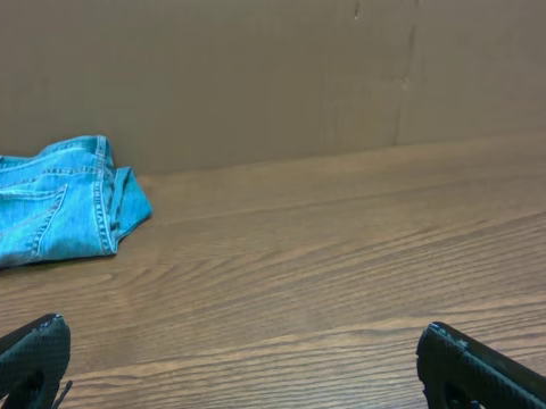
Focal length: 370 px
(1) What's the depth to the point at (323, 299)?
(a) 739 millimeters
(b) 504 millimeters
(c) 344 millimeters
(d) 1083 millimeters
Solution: (c)
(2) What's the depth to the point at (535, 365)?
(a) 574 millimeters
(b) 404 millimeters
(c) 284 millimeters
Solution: (c)
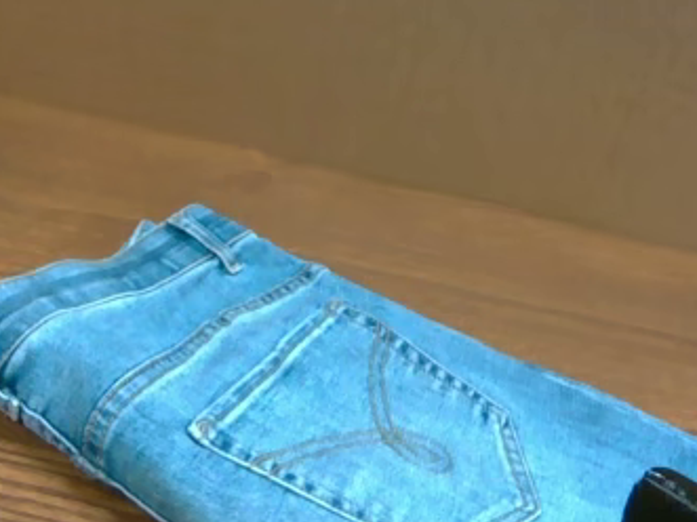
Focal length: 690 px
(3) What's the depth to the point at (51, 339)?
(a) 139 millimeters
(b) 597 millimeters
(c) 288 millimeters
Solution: (c)
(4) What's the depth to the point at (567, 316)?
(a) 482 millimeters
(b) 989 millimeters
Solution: (a)
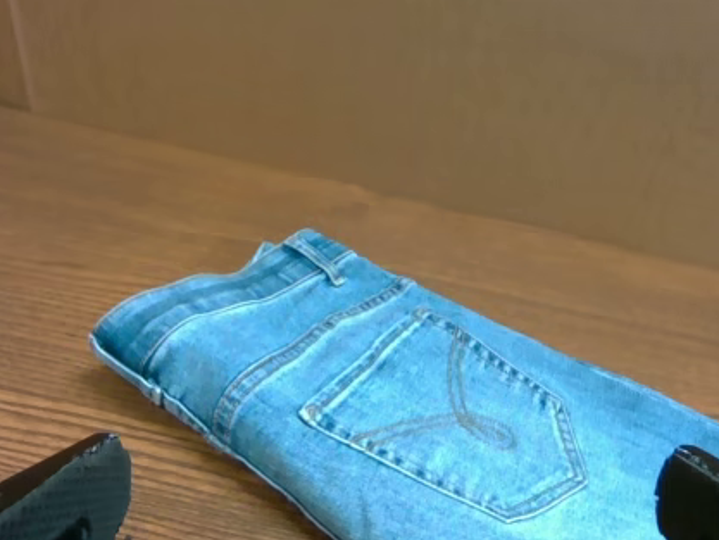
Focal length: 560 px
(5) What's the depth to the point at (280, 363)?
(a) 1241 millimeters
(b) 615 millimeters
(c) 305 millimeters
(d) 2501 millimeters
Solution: (c)
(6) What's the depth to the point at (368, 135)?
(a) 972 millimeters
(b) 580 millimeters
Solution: (b)
